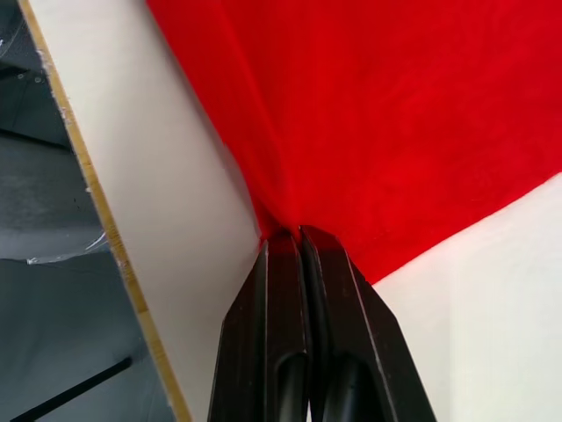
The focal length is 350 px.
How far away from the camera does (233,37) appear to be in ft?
0.33

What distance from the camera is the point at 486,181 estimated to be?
4.31 inches

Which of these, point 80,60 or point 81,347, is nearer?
point 80,60

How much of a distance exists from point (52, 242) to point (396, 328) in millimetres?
282

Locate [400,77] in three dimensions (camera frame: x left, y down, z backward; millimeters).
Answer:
(-38, -42, -109)

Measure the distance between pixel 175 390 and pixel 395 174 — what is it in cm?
8.5

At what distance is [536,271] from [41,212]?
289 mm

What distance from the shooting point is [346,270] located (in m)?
0.07

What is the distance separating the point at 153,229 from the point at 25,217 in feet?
0.65

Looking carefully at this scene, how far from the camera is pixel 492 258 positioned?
11.1 centimetres

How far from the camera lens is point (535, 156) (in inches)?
4.44

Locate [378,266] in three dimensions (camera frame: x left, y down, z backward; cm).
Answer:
(-2.9, 1.7, -10.1)

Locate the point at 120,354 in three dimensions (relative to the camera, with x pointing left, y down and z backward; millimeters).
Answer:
(358, 326, -758)

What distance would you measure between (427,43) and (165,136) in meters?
0.09

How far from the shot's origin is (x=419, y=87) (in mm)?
110

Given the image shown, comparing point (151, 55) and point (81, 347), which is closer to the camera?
point (151, 55)

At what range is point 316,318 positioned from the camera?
0.06m

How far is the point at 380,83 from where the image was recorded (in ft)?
0.35

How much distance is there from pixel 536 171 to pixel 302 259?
90 millimetres

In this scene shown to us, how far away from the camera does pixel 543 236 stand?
0.11 metres

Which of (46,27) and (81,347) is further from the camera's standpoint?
(81,347)
